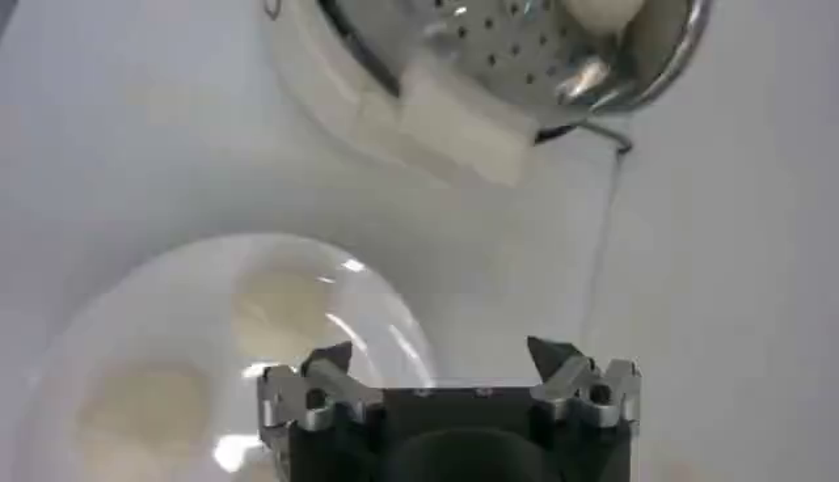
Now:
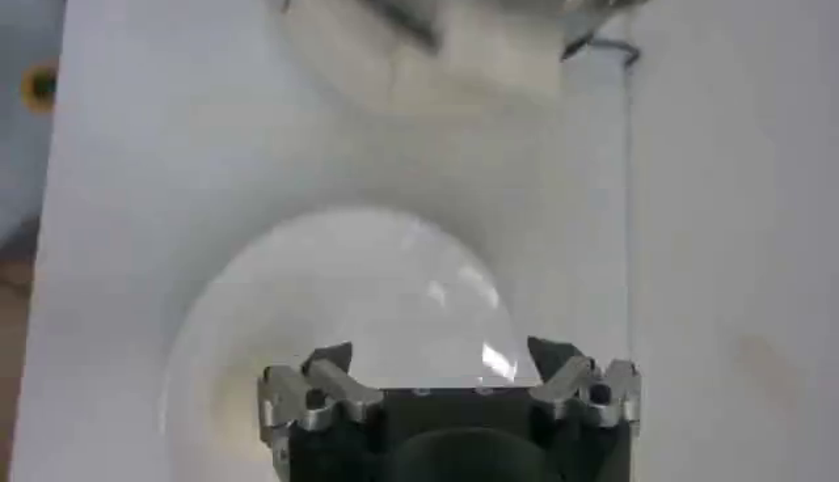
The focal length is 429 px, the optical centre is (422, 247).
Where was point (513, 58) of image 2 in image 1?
[473, 136]
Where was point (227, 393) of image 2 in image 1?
[105, 397]
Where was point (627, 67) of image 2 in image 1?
[620, 154]
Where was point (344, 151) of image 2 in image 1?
[305, 171]
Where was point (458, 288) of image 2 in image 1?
[387, 339]
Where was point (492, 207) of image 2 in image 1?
[446, 263]
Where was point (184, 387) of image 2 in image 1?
[55, 381]
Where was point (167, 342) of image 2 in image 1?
[53, 327]
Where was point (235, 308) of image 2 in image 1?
[139, 308]
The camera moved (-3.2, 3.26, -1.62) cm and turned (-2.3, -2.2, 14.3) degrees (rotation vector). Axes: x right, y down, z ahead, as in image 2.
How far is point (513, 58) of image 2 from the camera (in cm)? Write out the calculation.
Same point in image 1: (473, 136)
Lens distortion: small
With the camera's turn undone = (473, 136) rotated by (2.3, 2.2, -14.3) degrees = (459, 106)
Parallax in x = 459 − 513 = -54 px
Pixels from centre = 459 − 422 = 37 px
Depth = (focal length × move right − pixels from centre × move ahead) ÷ parallax = (429 × (-3.2) − 37 × (-1.62)) ÷ (-54) = (-1372.8 − (-59.94)) ÷ (-54) = -1312.86 ÷ (-54) = 24.3 cm
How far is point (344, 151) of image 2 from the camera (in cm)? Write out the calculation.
Same point in image 1: (305, 171)
Lens distortion: small
With the camera's turn undone = (305, 171) rotated by (2.3, 2.2, -14.3) degrees = (305, 183)
Parallax in x = 305 − 344 = -39 px
Pixels from centre = 305 − 422 = -117 px
Depth = (focal length × move right − pixels from centre × move ahead) ÷ parallax = (429 × (-3.2) − (-117) × (-1.62)) ÷ (-39) = (-1372.8 − 189.54) ÷ (-39) = -1562.34 ÷ (-39) = 40.1 cm
